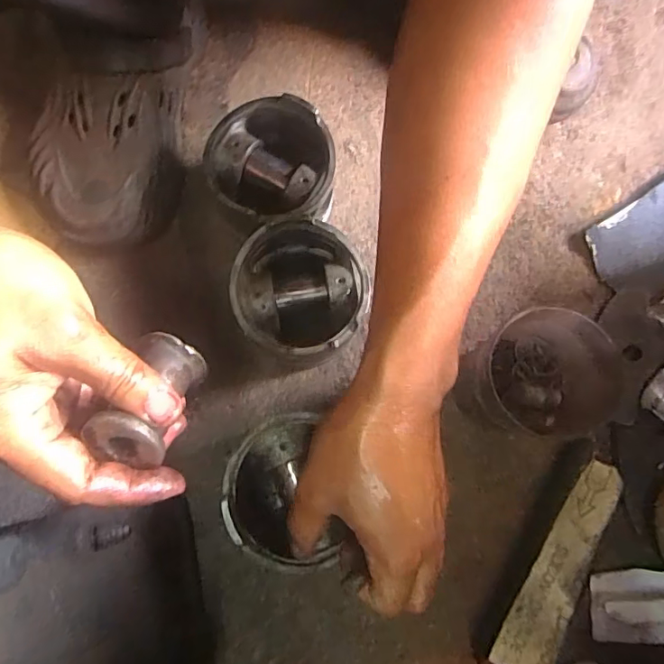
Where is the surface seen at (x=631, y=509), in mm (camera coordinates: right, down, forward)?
(222, 132, 405)

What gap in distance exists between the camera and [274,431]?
1.101 feet

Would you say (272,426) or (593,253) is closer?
(272,426)

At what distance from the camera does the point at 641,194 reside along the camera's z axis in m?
0.47

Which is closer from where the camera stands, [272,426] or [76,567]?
[76,567]

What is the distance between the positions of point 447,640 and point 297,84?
47.0cm

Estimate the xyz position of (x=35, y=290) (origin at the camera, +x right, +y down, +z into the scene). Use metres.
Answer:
(-0.116, -0.017, 0.198)

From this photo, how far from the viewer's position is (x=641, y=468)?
1.335ft

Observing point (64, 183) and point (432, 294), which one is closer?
point (432, 294)

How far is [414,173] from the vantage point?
0.26 metres

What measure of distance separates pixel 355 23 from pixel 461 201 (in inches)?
12.69

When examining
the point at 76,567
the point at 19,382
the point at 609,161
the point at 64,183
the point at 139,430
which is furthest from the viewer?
the point at 609,161

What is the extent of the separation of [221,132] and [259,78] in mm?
127

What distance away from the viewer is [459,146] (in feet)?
0.80

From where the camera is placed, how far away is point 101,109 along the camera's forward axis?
0.38 m

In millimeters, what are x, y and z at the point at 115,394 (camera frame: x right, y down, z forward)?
(-93, 27, 219)

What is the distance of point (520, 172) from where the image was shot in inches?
10.28

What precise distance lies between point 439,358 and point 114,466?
0.16 meters

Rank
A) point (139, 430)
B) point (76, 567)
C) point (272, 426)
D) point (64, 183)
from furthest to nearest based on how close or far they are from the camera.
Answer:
point (64, 183) > point (272, 426) > point (76, 567) > point (139, 430)

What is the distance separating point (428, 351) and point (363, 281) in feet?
0.36

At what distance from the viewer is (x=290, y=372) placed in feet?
1.37

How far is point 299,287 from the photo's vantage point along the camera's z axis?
367 mm

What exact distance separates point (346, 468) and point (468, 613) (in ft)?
0.66
